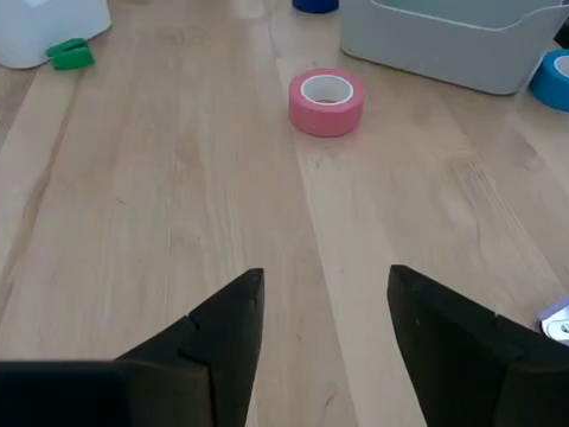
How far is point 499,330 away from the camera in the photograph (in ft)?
0.219

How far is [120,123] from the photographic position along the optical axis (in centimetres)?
32.6

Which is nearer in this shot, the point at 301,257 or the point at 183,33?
the point at 301,257

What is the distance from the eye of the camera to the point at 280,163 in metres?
0.294

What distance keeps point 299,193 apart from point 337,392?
13.5 centimetres

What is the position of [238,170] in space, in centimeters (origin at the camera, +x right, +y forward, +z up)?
(-3.4, 29.0, 3.3)

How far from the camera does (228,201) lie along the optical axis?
0.889 ft

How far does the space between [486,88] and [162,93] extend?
0.295 m

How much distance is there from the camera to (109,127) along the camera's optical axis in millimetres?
323

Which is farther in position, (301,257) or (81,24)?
(81,24)

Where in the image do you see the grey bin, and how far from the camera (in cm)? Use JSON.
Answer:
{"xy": [465, 34], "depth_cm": 31.3}

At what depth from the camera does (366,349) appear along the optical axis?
205 mm

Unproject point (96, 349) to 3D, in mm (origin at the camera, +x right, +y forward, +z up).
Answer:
(-102, 206, -73)

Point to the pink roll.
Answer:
(325, 101)

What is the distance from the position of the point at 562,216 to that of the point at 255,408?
0.238m

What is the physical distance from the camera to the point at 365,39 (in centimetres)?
36.8

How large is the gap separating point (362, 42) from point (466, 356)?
14.32 inches

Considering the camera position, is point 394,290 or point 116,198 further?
point 116,198

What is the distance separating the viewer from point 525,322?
213 millimetres
